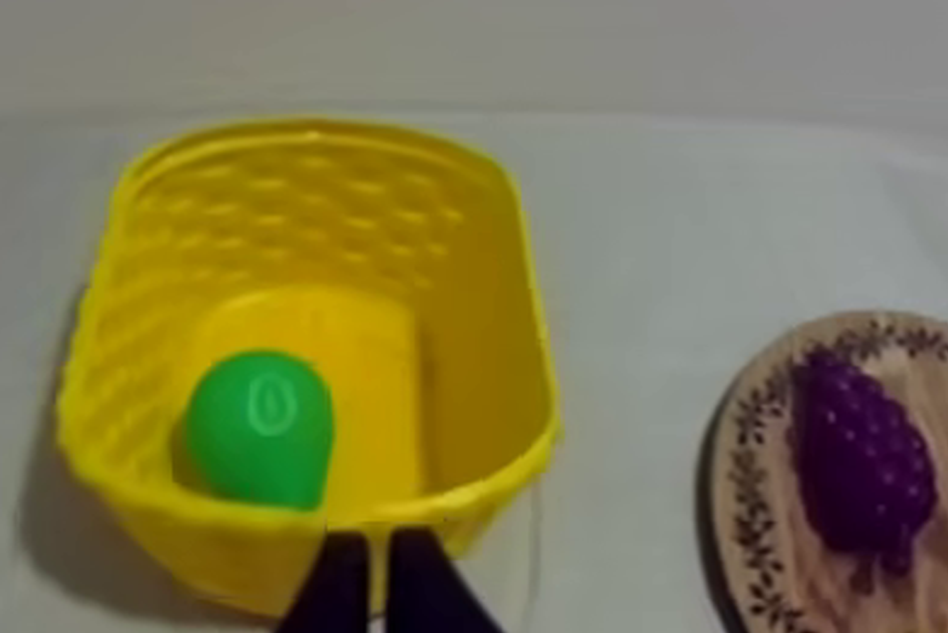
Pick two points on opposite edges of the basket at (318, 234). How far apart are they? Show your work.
Real size ≈ 19.2 cm
Edge pixels: (60, 383), (546, 348)
Size in the image = √((546 − 60)² + (383 − 348)²) = 487 px
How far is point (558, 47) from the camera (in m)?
0.632
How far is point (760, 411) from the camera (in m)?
0.489
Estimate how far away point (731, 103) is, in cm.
67.1
